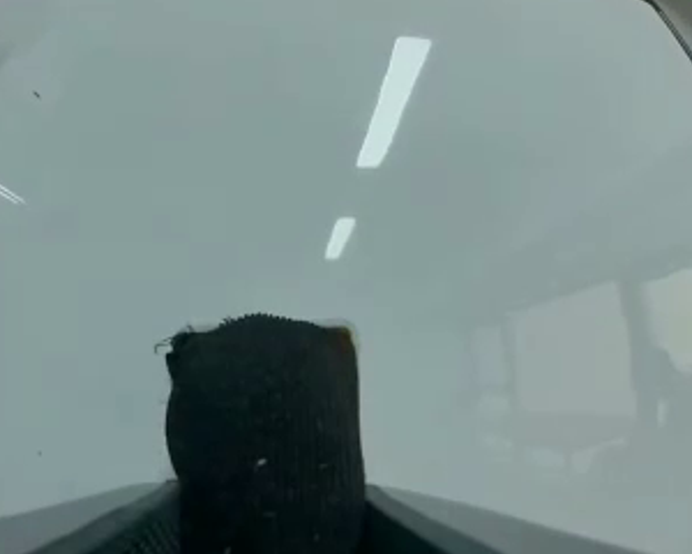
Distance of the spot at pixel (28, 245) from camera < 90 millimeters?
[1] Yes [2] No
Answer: 2
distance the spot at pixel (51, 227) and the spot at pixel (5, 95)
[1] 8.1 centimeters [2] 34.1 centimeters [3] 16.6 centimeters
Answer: 3
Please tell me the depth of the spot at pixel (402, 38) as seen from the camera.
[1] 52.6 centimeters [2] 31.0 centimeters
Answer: 2
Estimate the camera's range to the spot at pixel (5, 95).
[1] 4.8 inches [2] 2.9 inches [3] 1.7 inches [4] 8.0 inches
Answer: 4
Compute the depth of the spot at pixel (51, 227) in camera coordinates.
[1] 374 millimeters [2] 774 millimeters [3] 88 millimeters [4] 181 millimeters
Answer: 4
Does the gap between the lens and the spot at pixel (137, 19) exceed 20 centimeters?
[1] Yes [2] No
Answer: 1
